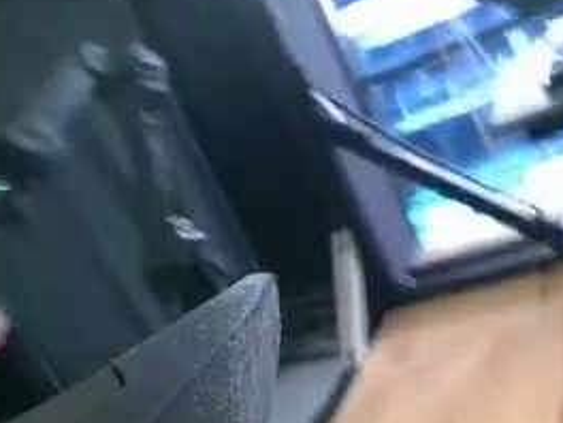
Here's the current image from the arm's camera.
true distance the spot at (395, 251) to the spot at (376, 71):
276 cm
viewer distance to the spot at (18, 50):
236 cm
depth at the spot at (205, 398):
8 cm
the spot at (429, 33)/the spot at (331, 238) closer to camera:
The spot at (331, 238)
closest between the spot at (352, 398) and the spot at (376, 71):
The spot at (352, 398)
